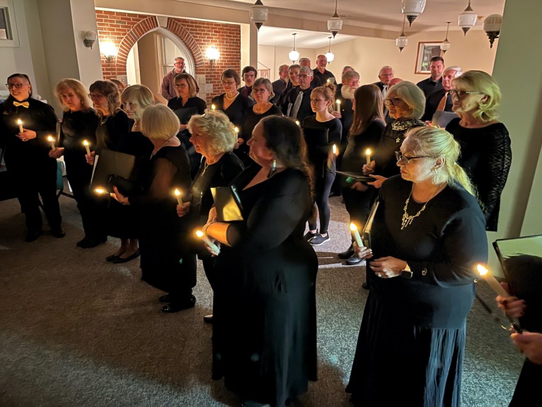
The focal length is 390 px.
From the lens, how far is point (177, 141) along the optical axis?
99.0 inches

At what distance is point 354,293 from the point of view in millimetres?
3192

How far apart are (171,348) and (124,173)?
122cm

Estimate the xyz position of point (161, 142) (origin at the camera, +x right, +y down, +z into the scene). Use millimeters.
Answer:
(-714, -398, 2492)

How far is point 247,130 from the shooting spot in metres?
4.40

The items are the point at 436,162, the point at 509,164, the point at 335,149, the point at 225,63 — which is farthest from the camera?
the point at 225,63

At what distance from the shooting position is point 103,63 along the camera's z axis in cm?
743

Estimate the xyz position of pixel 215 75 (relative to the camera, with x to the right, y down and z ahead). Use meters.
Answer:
(-1.32, -3.06, 9.19)

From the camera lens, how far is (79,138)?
357cm

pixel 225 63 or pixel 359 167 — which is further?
pixel 225 63

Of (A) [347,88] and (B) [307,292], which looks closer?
(B) [307,292]

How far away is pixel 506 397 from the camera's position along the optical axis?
2.18m

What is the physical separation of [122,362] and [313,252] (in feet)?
4.72

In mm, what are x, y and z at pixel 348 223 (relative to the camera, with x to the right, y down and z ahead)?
(931, 241, 4647)

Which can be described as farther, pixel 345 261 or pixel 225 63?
pixel 225 63

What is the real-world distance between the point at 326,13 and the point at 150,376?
10720 millimetres

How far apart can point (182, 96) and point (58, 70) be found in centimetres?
301

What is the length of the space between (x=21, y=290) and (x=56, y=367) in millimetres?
1156

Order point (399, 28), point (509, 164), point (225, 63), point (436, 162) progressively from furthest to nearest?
point (399, 28), point (225, 63), point (509, 164), point (436, 162)

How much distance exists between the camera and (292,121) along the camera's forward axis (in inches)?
67.1

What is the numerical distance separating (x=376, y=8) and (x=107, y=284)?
9.23 m

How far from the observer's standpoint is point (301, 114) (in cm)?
575

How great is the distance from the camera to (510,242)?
1283 millimetres
